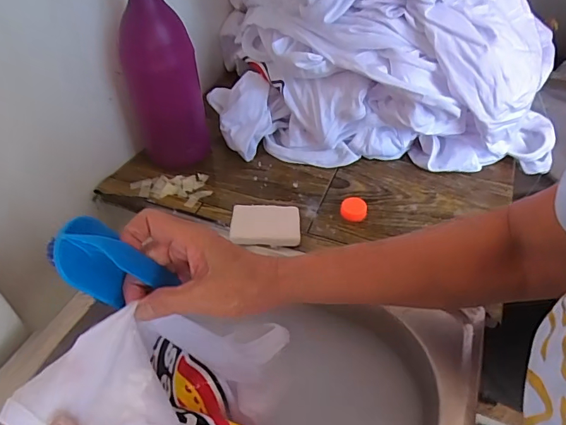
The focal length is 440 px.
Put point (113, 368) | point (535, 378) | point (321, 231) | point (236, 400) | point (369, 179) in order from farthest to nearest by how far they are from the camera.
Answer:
point (369, 179)
point (321, 231)
point (236, 400)
point (113, 368)
point (535, 378)

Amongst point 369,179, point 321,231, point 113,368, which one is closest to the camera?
point 113,368

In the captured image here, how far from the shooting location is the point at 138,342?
1.084 feet

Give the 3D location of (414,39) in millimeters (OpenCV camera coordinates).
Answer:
(150, -196, 498)

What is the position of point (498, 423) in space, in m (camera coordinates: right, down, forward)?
(0.561, 0.550, 1.145)

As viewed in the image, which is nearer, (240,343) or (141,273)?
(141,273)

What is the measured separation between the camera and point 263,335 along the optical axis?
0.46m

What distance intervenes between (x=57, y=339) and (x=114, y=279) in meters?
0.14

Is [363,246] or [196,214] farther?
[196,214]

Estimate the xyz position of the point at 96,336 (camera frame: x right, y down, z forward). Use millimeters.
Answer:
(-134, 89, 316)

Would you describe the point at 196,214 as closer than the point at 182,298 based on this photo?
No

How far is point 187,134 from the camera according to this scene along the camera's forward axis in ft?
1.94

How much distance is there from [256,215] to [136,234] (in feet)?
0.65

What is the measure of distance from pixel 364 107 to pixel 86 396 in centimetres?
42.3

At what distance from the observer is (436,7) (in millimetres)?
481

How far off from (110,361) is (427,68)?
1.436ft

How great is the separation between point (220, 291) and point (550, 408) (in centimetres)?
21.5

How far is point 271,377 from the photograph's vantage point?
448mm

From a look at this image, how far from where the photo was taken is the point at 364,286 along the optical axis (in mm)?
350

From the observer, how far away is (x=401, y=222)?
53.2cm

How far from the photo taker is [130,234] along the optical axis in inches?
13.17

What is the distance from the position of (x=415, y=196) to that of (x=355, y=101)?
144 millimetres

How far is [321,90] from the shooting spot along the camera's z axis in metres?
0.55
